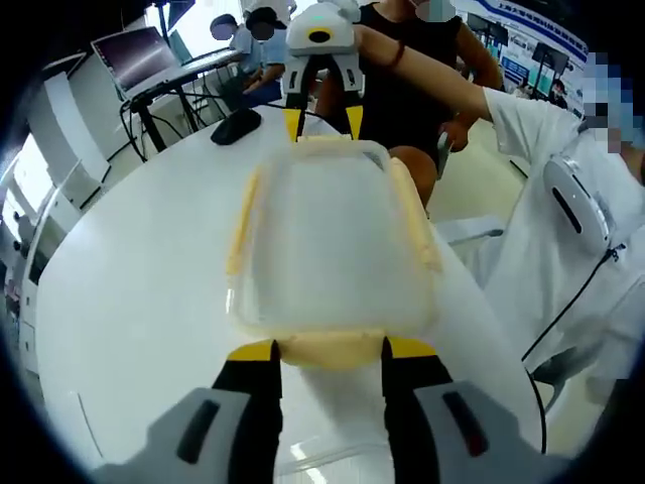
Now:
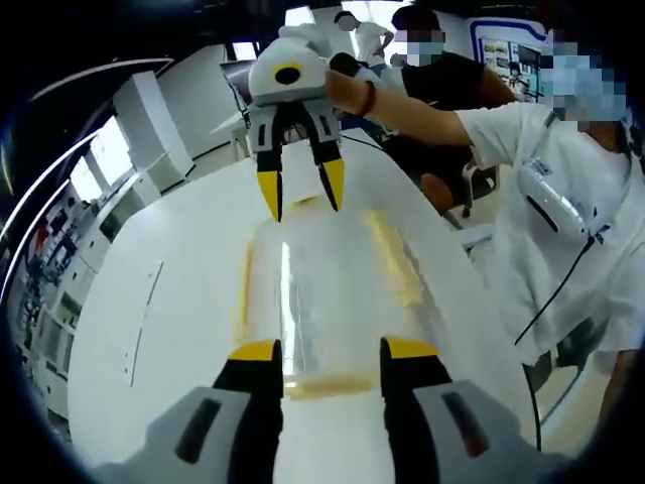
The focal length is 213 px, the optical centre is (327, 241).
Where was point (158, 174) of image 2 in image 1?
[74, 188]
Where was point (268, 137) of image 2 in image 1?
moved
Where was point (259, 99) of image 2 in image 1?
moved
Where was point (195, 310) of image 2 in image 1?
out of view
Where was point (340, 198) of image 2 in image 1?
moved
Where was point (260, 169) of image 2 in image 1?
moved
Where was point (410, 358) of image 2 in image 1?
on the gripper
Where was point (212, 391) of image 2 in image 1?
on the gripper
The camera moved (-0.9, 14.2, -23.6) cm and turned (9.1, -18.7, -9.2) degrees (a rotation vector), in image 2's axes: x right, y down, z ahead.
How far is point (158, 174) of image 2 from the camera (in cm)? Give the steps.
Match in image 1: (74, 188)
Lens distortion: too large to triangulate
Estimated depth ≈ 290.7 cm
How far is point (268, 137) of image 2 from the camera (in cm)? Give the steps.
Match in image 1: it moved, so can't triangulate
Estimated depth ≈ 19.1 cm
